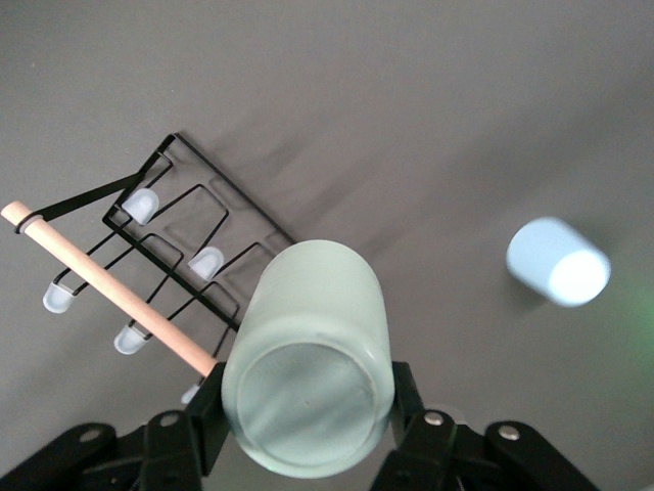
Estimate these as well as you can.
Operator: Which way, rightward or leftward in the camera's view, must the pegs @ (x=206, y=262) be slid to knock into the light blue cup @ (x=559, y=262)?
Robot: Rightward
Operator: Compared with panning left, does panning the camera right carry more or less chance of the light blue cup @ (x=559, y=262) blocking the middle of the view?
Robot: More
